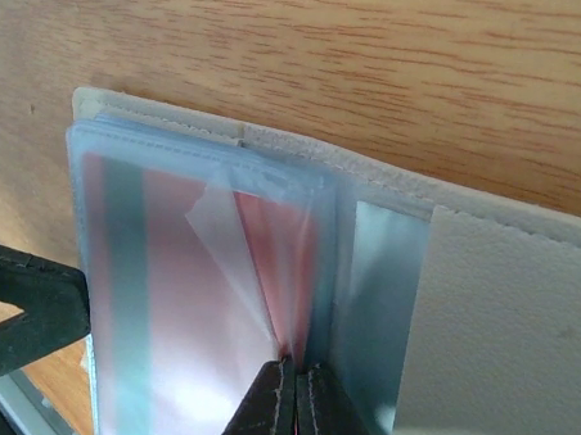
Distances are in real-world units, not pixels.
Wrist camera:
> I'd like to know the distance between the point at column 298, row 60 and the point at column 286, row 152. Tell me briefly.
It comes to 1.6 centimetres.
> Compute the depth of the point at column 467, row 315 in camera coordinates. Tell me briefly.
The depth is 7.0 centimetres.
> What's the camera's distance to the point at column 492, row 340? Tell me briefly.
Depth: 6.9 centimetres.
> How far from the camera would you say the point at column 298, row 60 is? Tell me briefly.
About 8.5 centimetres from the camera.
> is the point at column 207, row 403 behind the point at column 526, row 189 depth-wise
Yes
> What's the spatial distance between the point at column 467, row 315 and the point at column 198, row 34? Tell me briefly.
Somewhere around 7.2 centimetres.
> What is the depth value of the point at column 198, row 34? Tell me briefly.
About 10.0 centimetres.
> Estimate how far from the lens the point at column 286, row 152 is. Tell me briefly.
Looks like 9.0 centimetres.
